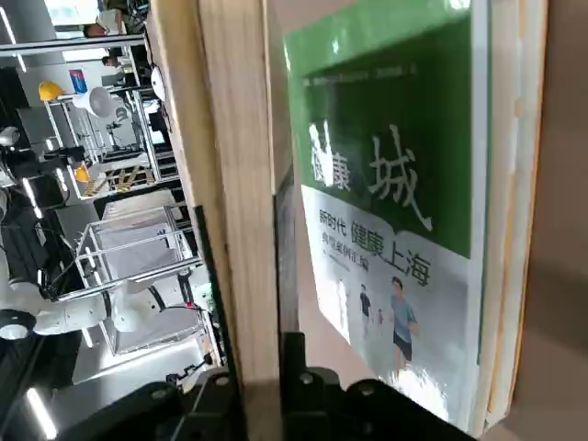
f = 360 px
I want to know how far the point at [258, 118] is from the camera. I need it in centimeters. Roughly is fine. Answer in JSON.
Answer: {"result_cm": 8}
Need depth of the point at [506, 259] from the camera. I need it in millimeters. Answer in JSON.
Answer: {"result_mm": 166}
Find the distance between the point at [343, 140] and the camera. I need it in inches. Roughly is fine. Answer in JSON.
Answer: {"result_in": 9}
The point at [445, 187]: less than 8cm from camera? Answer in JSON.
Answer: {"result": false}
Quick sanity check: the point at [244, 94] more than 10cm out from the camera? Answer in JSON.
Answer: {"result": false}
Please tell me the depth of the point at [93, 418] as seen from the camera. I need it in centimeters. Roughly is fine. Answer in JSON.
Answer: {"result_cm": 9}
